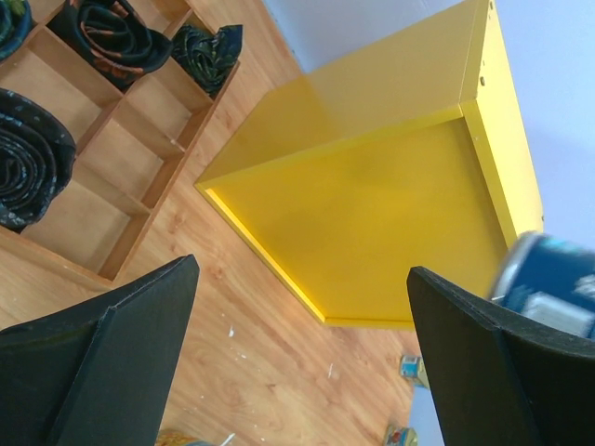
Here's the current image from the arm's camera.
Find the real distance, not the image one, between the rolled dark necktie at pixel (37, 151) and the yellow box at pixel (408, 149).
31.3 cm
